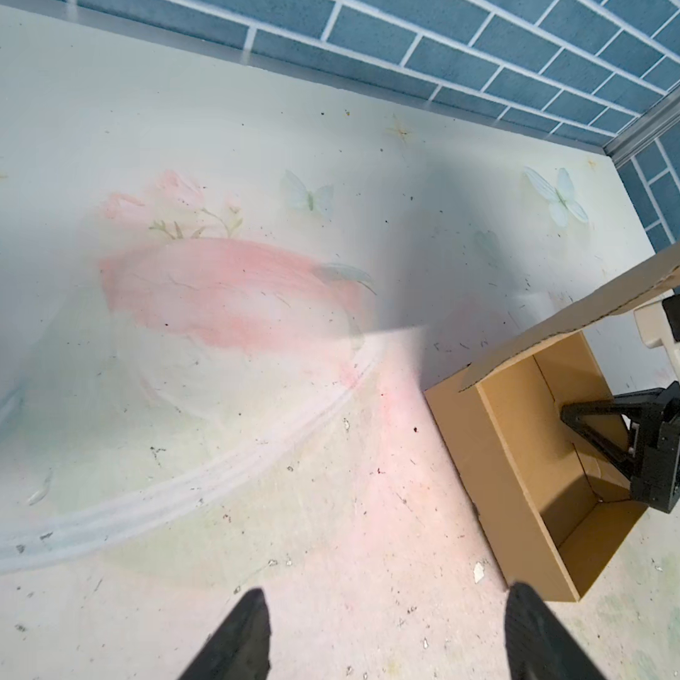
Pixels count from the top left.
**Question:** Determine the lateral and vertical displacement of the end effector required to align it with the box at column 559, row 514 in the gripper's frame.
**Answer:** It's 14 cm to the right and 19 cm down.

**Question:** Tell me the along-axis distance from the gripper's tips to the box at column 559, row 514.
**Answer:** It's 20 cm.

